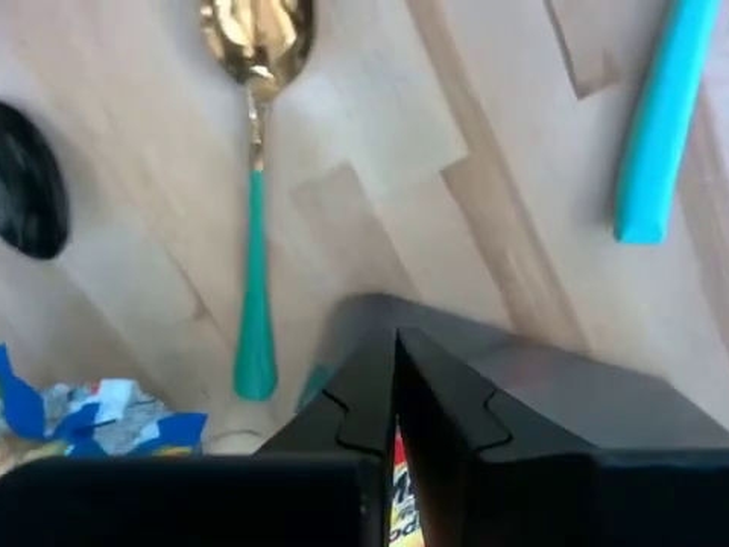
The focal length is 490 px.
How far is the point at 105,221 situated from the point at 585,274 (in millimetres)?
207

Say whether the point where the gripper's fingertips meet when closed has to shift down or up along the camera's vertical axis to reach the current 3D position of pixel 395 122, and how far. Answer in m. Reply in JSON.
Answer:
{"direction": "up", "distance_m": 0.076}

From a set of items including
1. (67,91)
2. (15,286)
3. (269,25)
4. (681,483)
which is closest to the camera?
(681,483)

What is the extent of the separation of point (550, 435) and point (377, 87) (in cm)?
15.3

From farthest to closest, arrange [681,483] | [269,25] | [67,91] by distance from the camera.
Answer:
[67,91], [269,25], [681,483]

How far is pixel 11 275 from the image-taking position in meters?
0.22

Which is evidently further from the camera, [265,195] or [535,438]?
[265,195]

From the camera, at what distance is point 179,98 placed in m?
0.19

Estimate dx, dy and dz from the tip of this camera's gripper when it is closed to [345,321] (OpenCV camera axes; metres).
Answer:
(-0.017, 0.004, 0.115)

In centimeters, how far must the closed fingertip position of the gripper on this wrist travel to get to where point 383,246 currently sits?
10.5

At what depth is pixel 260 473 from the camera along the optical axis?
0.116 feet

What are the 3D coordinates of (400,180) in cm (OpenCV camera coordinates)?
(1.4, -3.8, 19.9)

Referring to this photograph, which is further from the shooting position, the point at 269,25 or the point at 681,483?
the point at 269,25

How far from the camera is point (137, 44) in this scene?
7.12 inches

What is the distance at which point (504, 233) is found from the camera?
207 mm

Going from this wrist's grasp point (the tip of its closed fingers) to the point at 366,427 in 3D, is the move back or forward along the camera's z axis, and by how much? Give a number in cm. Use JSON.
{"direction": "back", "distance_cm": 4.5}

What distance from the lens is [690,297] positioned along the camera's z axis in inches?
8.54

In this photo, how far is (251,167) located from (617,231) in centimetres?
14.7

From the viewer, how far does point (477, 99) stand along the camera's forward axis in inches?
7.35

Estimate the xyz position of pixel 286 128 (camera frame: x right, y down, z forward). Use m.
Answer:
(-0.031, -0.057, 0.192)

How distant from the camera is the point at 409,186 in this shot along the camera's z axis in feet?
0.66

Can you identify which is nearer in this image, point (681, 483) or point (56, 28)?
point (681, 483)

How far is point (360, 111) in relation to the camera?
0.19 metres

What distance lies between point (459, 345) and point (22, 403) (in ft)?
0.57

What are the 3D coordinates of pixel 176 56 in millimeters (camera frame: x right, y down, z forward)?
(-70, -81, 182)

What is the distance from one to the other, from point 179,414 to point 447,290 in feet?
0.40

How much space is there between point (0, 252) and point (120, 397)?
9.6 cm
